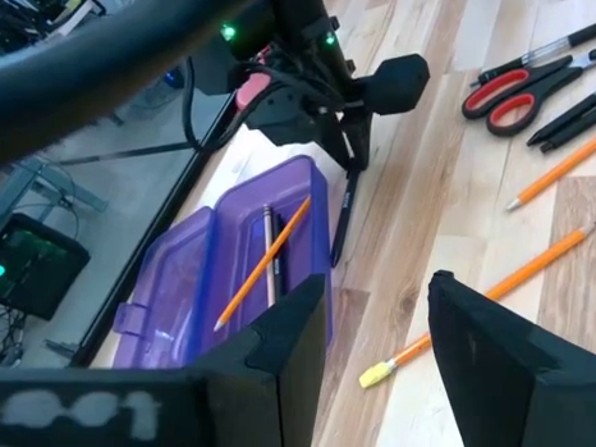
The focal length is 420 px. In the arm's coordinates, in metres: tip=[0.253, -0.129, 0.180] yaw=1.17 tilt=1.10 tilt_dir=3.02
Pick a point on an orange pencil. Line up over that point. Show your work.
Orange pencil: pixel (265, 263)
Spot straight below the gripper: (517, 435)
Offset right in the image ≈ -0.201 m
Offset up in the image ≈ 0.177 m
Image right, in the arm's axes = (cos(yaw), sin(yaw)) = (cos(1.17), sin(1.17)) = (0.390, 0.921)
Image up, in the arm's axes = (-sin(yaw), cos(yaw)) = (-0.921, 0.390)
Move = offset right × image right + offset up × image up = -0.201 × (0.390, 0.921) + 0.177 × (-0.921, 0.390) = (-0.241, -0.116) m
Target = tip + move = (0.253, -0.129) + (-0.241, -0.116) = (0.012, -0.245) m
Distance to move = √((-0.241)² + (-0.116)²) = 0.267 m
Lined up already (within 0.02 m)? 0.267 ≥ 0.02, so no
